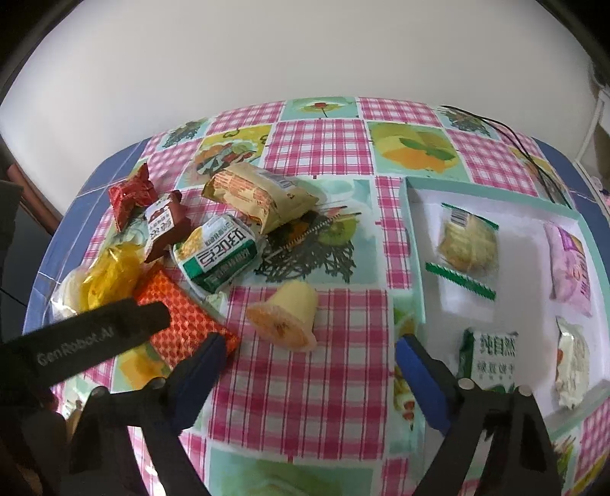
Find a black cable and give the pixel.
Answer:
(533, 160)

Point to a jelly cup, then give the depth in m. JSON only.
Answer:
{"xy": [285, 317], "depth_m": 0.128}

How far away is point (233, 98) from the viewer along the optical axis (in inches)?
12.84

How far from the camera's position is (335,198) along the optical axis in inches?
8.34

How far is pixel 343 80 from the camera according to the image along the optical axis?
292 millimetres

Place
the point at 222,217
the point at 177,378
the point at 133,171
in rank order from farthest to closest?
the point at 133,171 → the point at 222,217 → the point at 177,378

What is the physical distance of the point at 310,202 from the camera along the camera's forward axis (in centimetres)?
20.0

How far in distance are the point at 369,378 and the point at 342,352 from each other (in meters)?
0.026

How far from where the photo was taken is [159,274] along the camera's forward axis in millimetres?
183

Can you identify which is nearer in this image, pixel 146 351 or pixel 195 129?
pixel 146 351

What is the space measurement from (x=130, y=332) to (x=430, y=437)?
6.96 inches

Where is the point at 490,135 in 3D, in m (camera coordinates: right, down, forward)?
(0.293, -0.216, 0.247)

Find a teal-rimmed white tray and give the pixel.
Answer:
(416,243)

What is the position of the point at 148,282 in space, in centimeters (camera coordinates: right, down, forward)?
(-14.7, 1.2, 17.9)

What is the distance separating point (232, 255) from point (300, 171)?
0.409ft

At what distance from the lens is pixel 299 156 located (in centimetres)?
24.3

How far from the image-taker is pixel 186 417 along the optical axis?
62 mm

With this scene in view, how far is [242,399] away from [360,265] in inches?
5.17

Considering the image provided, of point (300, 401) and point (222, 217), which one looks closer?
point (300, 401)

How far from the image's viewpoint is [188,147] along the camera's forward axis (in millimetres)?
298
